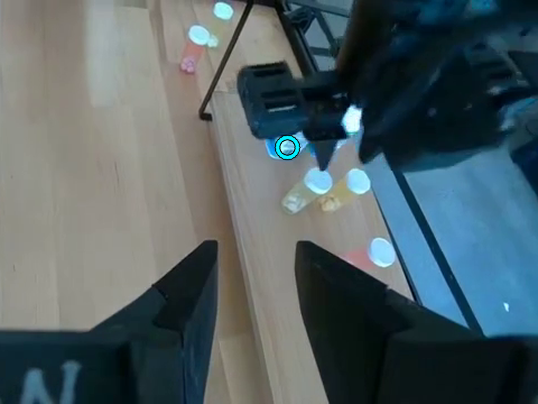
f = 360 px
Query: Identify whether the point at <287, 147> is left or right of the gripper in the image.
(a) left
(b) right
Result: b
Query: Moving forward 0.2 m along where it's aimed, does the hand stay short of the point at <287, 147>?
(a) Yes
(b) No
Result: a
